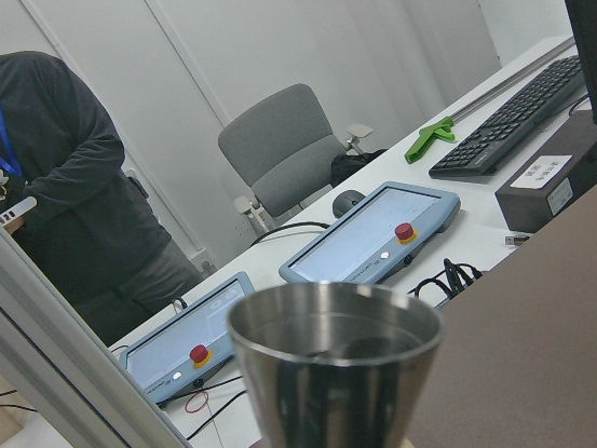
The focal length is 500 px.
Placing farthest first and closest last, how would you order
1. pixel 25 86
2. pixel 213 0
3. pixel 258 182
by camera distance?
pixel 213 0 → pixel 258 182 → pixel 25 86

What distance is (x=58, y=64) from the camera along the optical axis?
1.21 metres

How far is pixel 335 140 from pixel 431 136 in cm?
92.9

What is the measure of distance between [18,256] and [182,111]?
200.6 cm

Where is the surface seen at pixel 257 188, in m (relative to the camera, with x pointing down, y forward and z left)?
(-0.143, 2.014, 0.165)

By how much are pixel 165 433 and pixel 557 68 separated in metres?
1.07

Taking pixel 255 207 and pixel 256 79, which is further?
pixel 256 79

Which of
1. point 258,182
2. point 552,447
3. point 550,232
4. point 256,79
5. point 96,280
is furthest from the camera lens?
point 256,79

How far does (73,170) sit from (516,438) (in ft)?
3.60

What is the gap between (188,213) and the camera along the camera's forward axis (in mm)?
2371

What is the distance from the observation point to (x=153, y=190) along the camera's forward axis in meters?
2.29

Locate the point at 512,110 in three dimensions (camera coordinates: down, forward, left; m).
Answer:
(-0.230, 1.027, -0.433)

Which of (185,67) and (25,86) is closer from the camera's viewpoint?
(25,86)

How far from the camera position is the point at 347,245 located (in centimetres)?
90.3

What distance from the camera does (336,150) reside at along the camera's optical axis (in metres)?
2.06

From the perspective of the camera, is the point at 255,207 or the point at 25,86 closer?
the point at 25,86

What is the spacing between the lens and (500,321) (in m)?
0.48

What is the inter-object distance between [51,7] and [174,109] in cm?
62.3

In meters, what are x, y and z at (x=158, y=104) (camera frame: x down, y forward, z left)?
(-0.534, 2.214, 0.625)

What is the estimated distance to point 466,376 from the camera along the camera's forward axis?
0.45 m

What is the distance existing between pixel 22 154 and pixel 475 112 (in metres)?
1.07

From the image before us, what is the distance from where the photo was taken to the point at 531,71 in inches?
47.66

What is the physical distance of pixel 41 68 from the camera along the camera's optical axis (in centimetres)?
118.6
